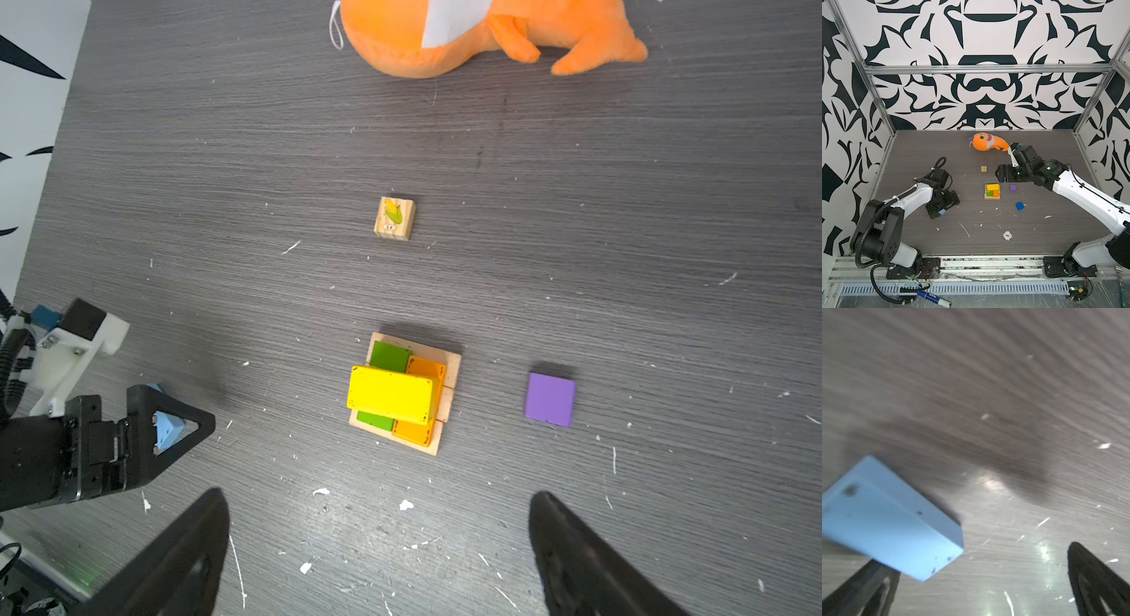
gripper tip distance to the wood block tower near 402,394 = 139 mm
